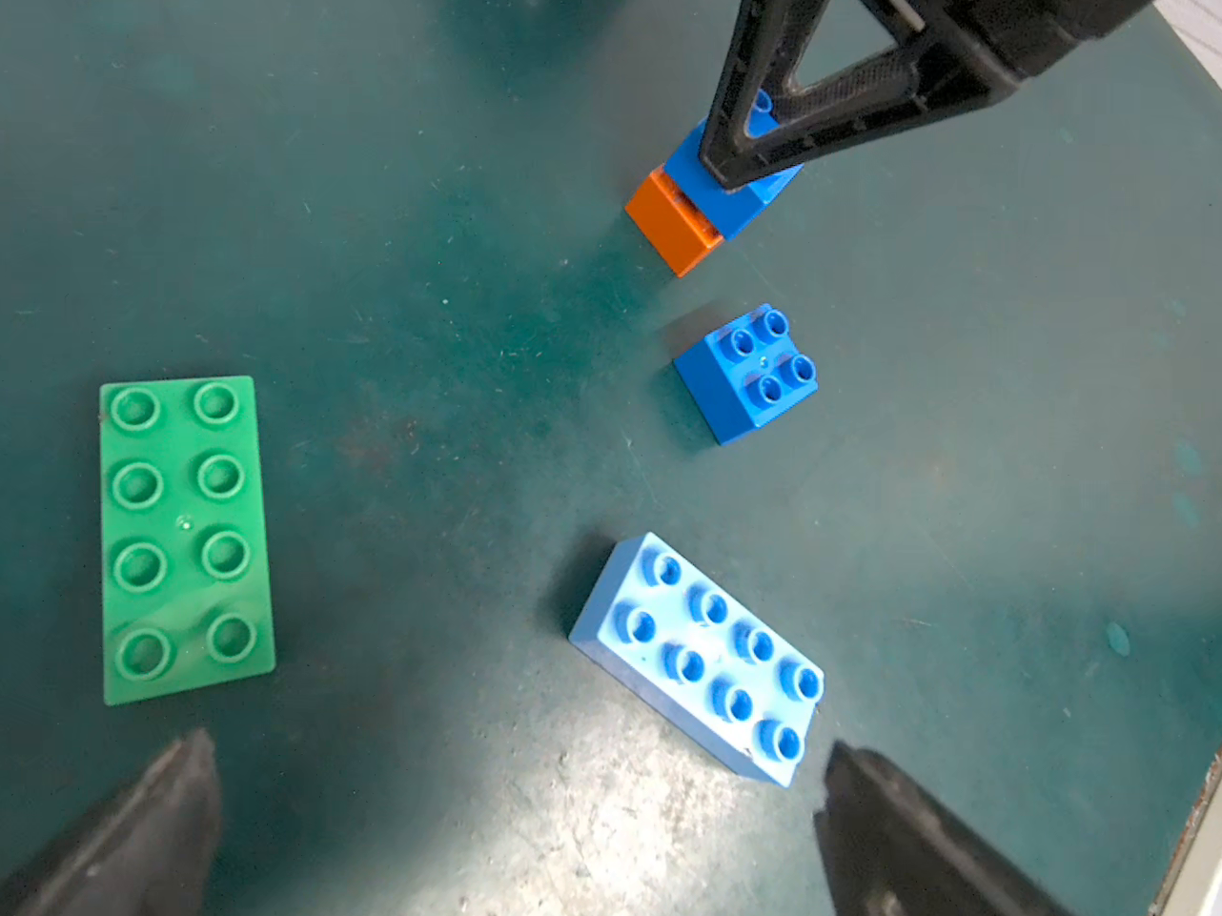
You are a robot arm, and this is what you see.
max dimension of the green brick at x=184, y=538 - 6 cm
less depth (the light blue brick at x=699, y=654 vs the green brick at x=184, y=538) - the green brick
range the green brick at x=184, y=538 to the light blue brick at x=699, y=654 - 12 cm
